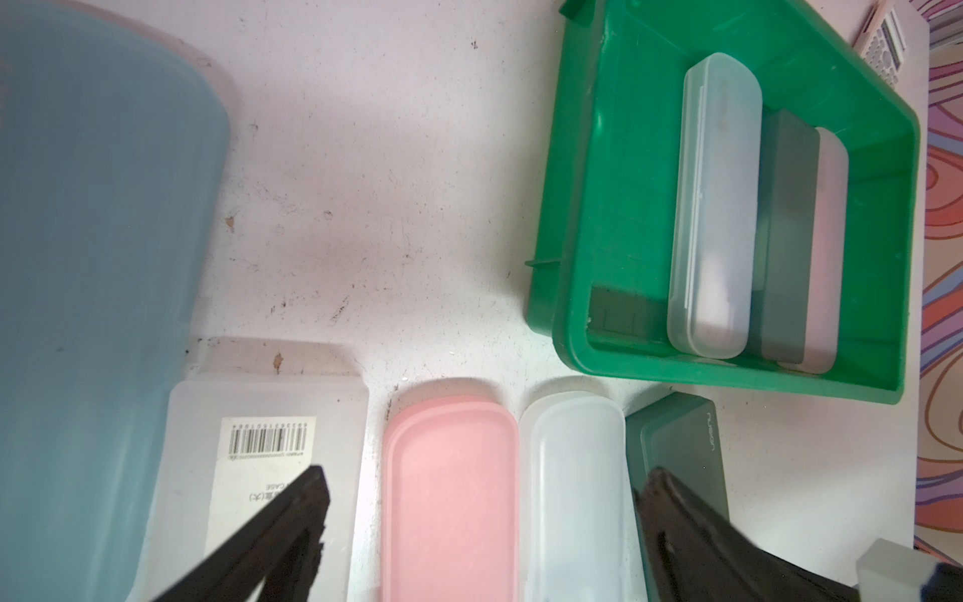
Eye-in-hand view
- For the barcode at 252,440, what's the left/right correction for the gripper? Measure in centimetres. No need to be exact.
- 9 centimetres to the left
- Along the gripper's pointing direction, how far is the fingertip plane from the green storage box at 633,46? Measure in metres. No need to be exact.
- 0.23 metres
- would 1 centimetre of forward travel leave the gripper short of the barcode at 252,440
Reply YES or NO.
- YES
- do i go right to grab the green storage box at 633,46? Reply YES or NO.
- YES
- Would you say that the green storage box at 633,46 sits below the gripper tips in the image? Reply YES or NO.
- NO
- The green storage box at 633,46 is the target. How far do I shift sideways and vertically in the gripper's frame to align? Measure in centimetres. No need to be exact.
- 11 centimetres to the right, then 13 centimetres up
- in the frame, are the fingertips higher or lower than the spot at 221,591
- higher
